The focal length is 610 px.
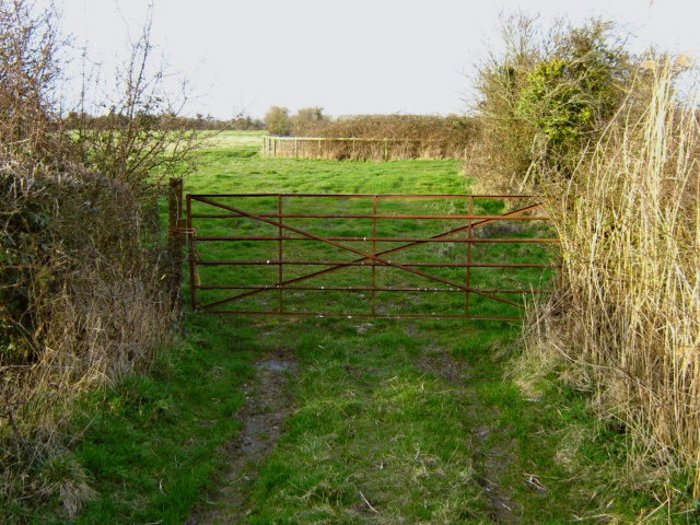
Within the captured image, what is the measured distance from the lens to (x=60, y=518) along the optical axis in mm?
3697

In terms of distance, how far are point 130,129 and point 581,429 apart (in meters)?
5.86

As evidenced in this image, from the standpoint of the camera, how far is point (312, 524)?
3896mm

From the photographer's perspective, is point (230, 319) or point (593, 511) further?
point (230, 319)

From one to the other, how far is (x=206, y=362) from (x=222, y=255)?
4.84 m

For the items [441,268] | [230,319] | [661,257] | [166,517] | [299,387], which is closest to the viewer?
[166,517]

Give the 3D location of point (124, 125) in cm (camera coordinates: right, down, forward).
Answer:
(-273, -166, 735)

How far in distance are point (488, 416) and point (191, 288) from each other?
4286 millimetres

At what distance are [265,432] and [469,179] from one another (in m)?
14.4

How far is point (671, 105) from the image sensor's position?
4867 millimetres

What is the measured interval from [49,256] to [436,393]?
3692 mm

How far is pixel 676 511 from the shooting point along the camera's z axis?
380 centimetres

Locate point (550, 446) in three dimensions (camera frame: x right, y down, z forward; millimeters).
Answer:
(1640, 1506, 4961)

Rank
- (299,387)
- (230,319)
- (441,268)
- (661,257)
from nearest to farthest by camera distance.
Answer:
(661,257) < (299,387) < (230,319) < (441,268)

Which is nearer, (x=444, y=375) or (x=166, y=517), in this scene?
(x=166, y=517)

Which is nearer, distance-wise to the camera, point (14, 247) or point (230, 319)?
point (14, 247)

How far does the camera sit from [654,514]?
12.5ft

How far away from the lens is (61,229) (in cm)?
491

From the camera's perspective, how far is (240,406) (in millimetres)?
5824

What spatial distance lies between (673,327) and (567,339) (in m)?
1.71

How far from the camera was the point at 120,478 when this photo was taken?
423 centimetres

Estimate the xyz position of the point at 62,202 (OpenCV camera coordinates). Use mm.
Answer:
(-2340, -486, 4949)

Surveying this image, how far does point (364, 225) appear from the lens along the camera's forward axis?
13.9 m
